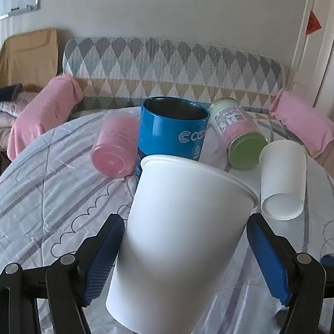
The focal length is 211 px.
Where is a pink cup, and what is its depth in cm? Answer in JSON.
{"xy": [115, 150], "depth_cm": 22.8}
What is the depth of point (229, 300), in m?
0.149
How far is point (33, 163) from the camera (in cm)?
24.0
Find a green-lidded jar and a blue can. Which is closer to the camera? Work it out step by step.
Green-lidded jar: pixel (238, 133), depth ~ 27.4 cm
Blue can: pixel (173, 131), depth ~ 17.0 cm
Depths: 17.0 < 27.4
Answer: blue can
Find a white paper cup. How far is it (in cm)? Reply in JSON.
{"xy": [182, 244], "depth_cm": 8.6}
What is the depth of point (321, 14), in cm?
169.0
